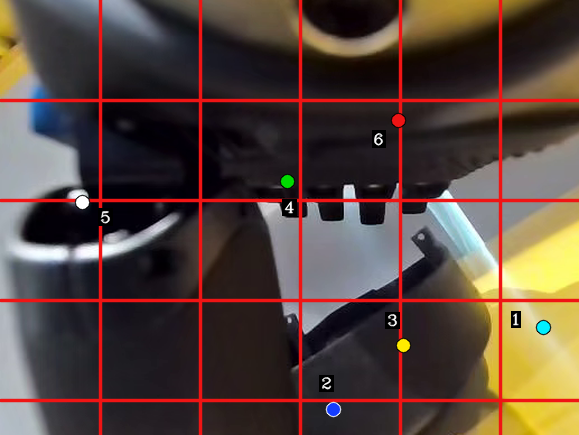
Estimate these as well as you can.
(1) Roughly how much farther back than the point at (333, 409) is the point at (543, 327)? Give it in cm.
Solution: 4.8 cm.
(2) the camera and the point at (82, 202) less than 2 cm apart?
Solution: No.
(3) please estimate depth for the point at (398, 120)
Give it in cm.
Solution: 4.5 cm.
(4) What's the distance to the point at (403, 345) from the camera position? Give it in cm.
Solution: 7.5 cm.
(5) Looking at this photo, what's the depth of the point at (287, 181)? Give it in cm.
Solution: 5.6 cm.
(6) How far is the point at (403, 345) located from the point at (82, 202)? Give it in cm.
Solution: 6.8 cm.
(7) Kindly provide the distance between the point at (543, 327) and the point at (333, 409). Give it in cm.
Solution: 10.0 cm.
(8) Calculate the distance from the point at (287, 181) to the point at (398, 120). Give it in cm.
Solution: 2.0 cm.
